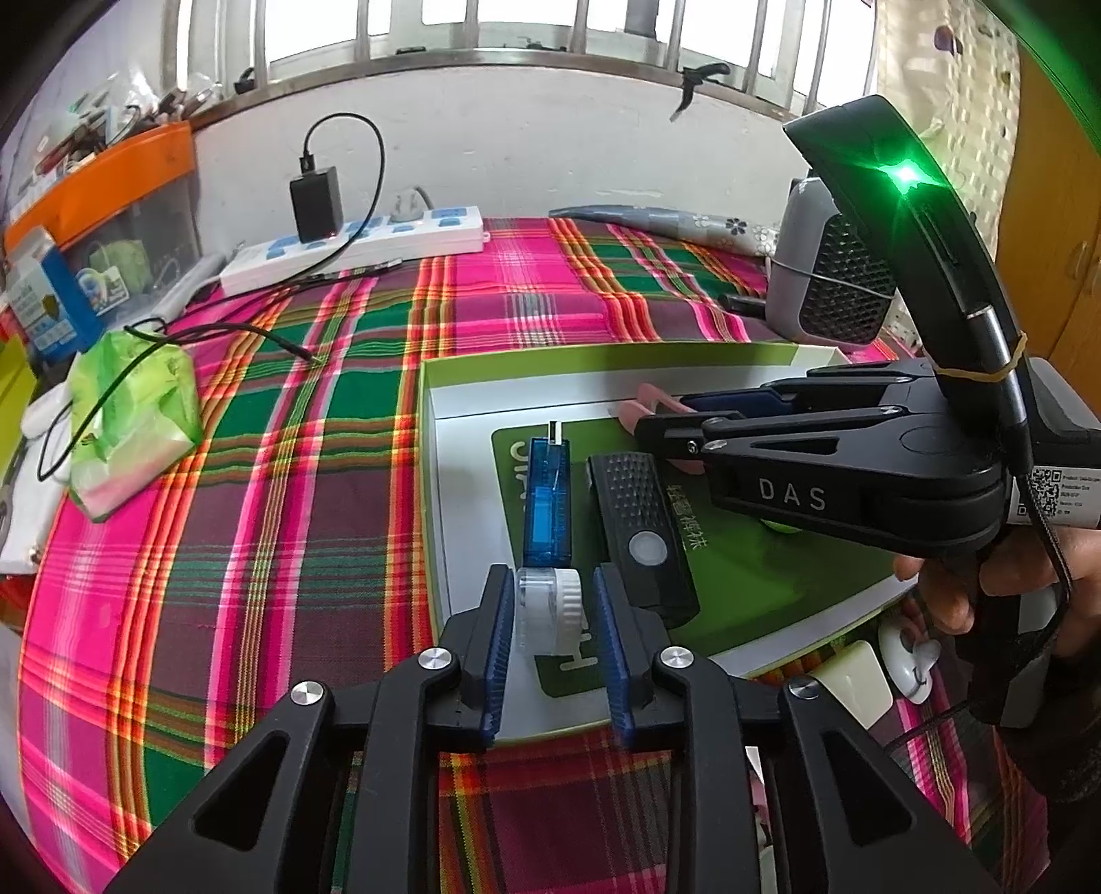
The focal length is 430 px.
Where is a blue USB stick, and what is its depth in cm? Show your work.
Pixel: (546, 498)
Edge pixels: (526, 495), (570, 495)
Apparent size = 570 - 526 = 44 px
Physical size ≈ 1.5 cm
Distance from the camera = focal length × physical size / apparent size = 430 × 1.5 / 44 = 14.7 cm
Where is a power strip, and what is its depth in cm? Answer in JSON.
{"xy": [357, 247], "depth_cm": 29.9}
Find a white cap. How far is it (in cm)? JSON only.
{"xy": [548, 608], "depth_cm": 11.5}
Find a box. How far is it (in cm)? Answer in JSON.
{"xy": [440, 384], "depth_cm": 17.7}
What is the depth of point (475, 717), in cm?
6.6
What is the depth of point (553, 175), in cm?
47.5
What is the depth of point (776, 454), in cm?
9.3
